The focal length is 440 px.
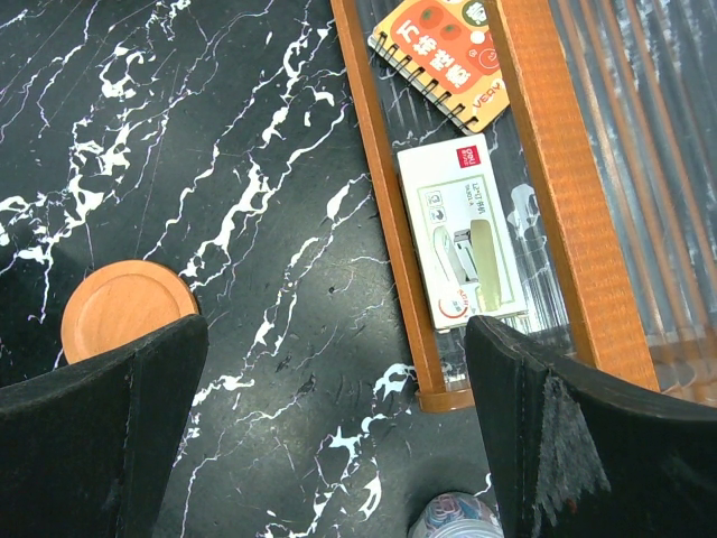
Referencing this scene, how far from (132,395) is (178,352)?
1.06 inches

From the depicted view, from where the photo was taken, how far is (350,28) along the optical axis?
0.289 metres

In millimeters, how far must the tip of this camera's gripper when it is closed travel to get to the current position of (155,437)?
64

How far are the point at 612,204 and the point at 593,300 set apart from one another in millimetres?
194

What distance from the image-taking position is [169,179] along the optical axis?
1.002 ft

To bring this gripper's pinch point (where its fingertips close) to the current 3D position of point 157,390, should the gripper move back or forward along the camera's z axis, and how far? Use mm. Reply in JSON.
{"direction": "back", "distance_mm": 41}

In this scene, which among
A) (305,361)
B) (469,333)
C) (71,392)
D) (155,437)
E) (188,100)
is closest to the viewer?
(71,392)

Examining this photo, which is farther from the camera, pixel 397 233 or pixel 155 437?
pixel 397 233

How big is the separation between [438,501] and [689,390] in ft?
0.573

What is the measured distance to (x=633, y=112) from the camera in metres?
0.302

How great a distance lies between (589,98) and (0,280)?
424 millimetres

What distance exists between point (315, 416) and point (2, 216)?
256 mm

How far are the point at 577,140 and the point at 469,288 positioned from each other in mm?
122

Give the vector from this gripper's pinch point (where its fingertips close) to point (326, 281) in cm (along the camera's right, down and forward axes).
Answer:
(-1.4, -1.1, 14.8)

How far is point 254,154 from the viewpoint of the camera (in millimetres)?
307

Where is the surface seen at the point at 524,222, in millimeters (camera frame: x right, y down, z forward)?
(113, -35, 301)

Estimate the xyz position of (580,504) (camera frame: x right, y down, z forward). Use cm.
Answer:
(3.9, 4.1, 7.8)

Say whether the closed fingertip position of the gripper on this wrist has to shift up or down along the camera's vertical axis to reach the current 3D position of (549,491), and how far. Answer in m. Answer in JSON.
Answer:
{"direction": "down", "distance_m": 0.027}

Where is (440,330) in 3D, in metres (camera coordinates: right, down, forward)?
(0.047, 0.033, 0.257)

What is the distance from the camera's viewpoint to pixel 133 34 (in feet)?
1.043

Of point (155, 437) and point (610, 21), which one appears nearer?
point (155, 437)

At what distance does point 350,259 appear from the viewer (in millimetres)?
299

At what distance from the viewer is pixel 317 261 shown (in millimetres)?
299

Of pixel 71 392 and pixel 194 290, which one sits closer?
pixel 71 392

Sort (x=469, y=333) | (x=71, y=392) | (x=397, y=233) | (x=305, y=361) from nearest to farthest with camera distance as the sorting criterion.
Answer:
(x=71, y=392) < (x=469, y=333) < (x=397, y=233) < (x=305, y=361)

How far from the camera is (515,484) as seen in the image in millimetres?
106

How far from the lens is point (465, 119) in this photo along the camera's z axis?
0.291 m
